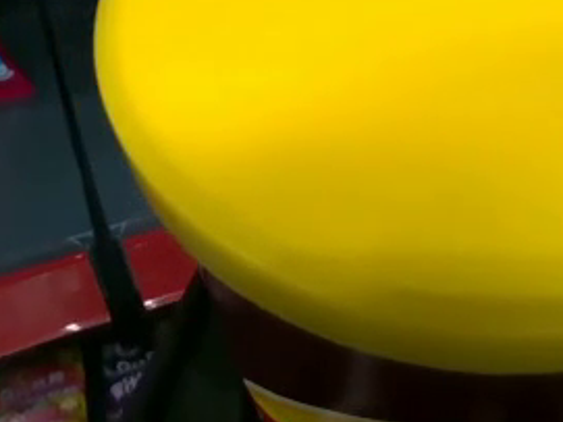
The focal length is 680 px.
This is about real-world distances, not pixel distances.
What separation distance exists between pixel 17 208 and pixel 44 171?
33 mm

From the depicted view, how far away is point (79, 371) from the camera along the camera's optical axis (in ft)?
2.486

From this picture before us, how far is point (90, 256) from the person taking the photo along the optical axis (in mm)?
344

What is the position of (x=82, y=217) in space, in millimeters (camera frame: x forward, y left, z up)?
(364, 104, -4)

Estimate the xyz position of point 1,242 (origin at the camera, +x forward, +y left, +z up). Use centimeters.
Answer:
(35.3, 14.2, -1.7)

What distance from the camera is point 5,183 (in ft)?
1.286

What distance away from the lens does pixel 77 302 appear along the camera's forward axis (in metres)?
0.345

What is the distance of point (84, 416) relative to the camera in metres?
0.711

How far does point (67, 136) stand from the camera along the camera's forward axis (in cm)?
42.3

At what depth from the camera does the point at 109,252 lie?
1.167 ft

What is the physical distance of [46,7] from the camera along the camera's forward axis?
1.773 ft

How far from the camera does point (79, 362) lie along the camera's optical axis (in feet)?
2.512

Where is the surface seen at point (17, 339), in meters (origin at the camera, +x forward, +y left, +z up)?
(0.343, 0.131, -0.065)
